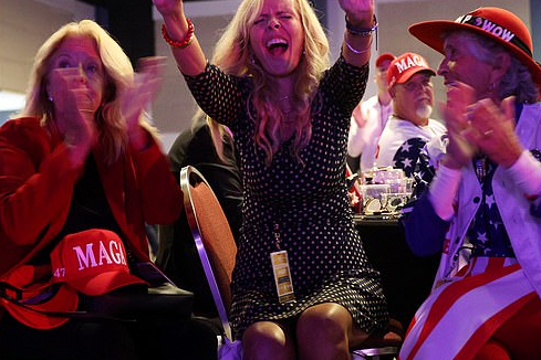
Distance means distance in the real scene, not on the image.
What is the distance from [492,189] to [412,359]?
46 cm

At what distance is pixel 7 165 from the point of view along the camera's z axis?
2254 mm

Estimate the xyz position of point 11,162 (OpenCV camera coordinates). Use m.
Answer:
(-0.69, -0.05, 2.26)

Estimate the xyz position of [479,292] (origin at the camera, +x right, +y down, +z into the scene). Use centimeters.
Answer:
(50, 27, 201)

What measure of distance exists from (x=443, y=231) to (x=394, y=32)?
962 cm

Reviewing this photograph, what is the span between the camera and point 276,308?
7.29ft

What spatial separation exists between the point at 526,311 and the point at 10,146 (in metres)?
1.40

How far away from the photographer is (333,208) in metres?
2.36

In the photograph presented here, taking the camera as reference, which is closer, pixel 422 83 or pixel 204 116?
pixel 204 116

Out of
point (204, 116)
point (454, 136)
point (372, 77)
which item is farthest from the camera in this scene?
point (372, 77)

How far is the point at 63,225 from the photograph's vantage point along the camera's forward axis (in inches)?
89.9

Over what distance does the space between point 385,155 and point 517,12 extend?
7.29 m

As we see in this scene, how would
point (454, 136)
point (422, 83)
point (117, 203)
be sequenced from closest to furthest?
point (454, 136)
point (117, 203)
point (422, 83)

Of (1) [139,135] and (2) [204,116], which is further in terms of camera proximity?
(2) [204,116]

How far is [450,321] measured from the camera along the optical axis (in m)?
1.99

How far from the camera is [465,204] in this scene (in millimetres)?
2111

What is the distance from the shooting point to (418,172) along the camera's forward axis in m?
3.48

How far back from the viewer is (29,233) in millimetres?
2185

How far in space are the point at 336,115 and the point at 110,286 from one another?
0.81 metres

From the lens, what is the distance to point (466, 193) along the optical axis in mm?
2116

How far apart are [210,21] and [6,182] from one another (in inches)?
398

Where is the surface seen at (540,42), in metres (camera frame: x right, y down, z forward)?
(3.47, -1.77, 10.84)

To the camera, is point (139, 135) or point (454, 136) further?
point (139, 135)
